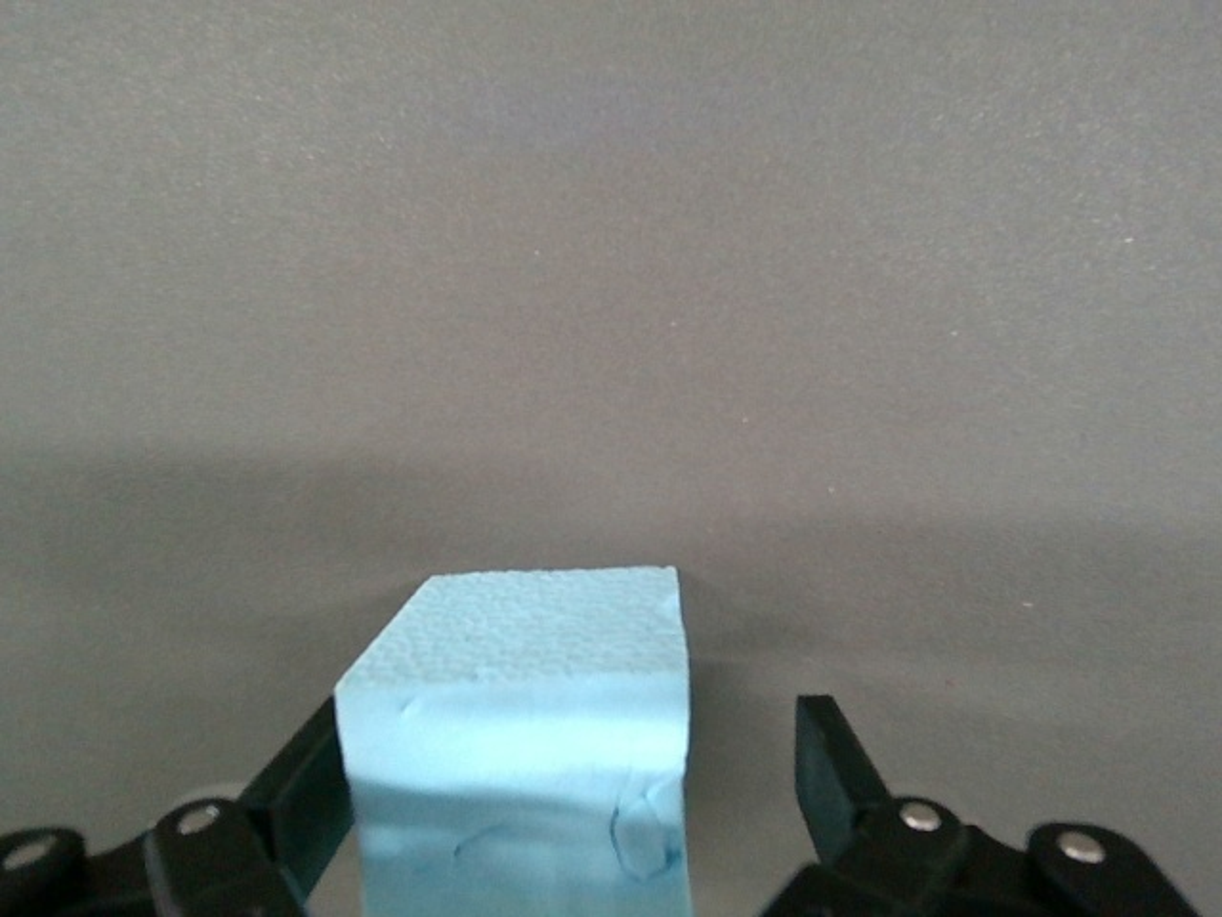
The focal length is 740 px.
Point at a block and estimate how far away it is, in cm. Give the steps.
Position in the image: (510, 715)
Opposite edges: (343, 744), (686, 741)
Span in pixels = sqrt((686 - 343)**2 + (744 - 741)**2) = 343 px
Physical span ~ 5.5 cm
Depth = focal length * physical span / span in pixels = 740 * 5.5 / 343 = 11.9 cm
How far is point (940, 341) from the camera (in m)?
0.166
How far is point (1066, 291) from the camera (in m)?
0.163
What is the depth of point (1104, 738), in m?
0.180
